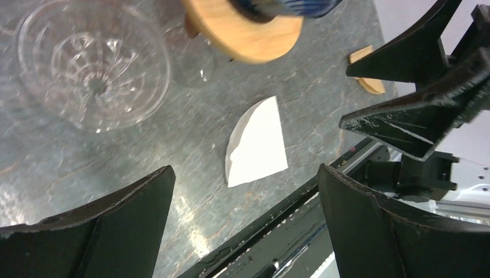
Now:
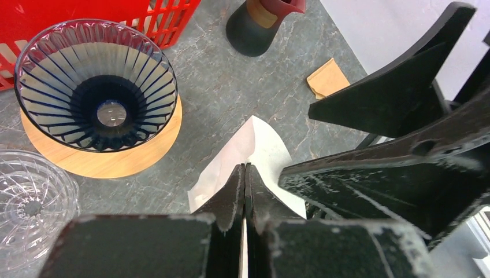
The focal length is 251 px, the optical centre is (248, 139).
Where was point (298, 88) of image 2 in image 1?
[341, 61]
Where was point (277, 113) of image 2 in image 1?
[321, 77]
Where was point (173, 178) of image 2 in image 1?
[228, 104]
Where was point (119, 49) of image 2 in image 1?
out of view
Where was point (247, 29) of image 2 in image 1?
out of view
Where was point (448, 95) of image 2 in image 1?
hidden
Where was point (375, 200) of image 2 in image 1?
moved
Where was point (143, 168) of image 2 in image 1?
[268, 58]
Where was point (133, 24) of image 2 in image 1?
out of view
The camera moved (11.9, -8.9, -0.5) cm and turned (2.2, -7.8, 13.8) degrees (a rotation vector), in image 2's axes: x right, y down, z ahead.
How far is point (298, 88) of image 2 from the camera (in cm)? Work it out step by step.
Match in image 1: (341, 61)
Lens distortion: small
With the camera's turn undone = (341, 61) rotated by (-2.2, 7.8, -13.8) degrees = (359, 42)
Disparity in x = 359 − 298 = 61 px
Pixels from centre = 359 − 248 = 111 px
Depth = (focal length × move right − pixels from centre × move ahead) / disparity = (251 × 11.9 − 111 × (-0.5)) / 61 = (2986.9 − (-55.5)) / 61 = 3042.4 / 61 = 49.9 cm
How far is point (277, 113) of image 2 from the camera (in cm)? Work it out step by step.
Match in image 1: (321, 77)
Lens distortion: small
With the camera's turn undone = (321, 77) rotated by (-2.2, 7.8, -13.8) degrees = (342, 64)
Disparity in x = 342 − 277 = 65 px
Pixels from centre = 342 − 248 = 94 px
Depth = (focal length × move right − pixels from centre × move ahead) / disparity = (251 × 11.9 − 94 × (-0.5)) / 65 = (2986.9 − (-47)) / 65 = 3033.9 / 65 = 46.7 cm
